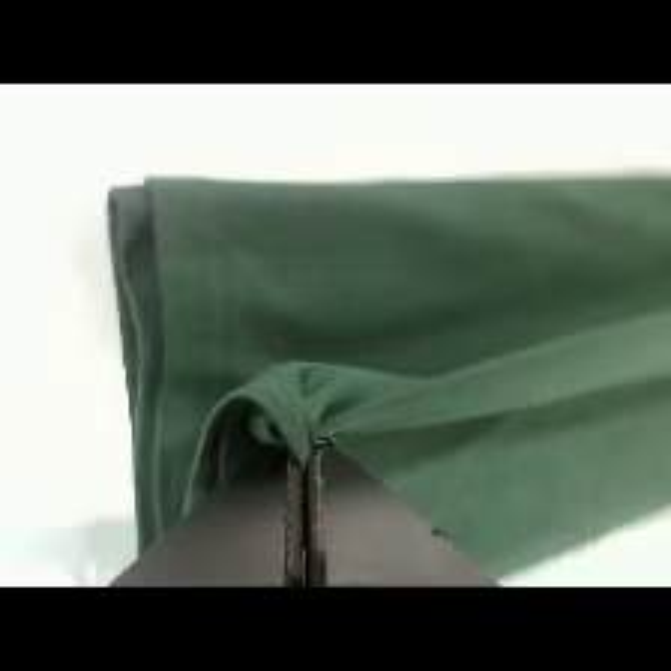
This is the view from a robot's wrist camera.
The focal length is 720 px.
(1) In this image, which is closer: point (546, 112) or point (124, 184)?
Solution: Of point (546, 112) and point (124, 184), nearest the camera position is point (124, 184).
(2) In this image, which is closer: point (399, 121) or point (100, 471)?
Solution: Of point (399, 121) and point (100, 471), nearest the camera position is point (100, 471).
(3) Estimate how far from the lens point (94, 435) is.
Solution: The photo places point (94, 435) at a depth of 21 cm.
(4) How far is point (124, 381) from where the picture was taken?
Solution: Point (124, 381) sits 21 cm from the camera.
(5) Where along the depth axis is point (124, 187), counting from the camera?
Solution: Judging by eye, point (124, 187) is 20 cm from the camera.
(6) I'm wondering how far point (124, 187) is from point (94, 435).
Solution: Measured point to point, point (94, 435) and point (124, 187) are 7 cm apart.
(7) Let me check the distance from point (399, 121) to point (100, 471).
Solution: The direct distance between point (399, 121) and point (100, 471) works out to 16 cm.
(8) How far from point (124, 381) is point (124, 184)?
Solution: distance from point (124, 184) to point (124, 381) is roughly 6 cm
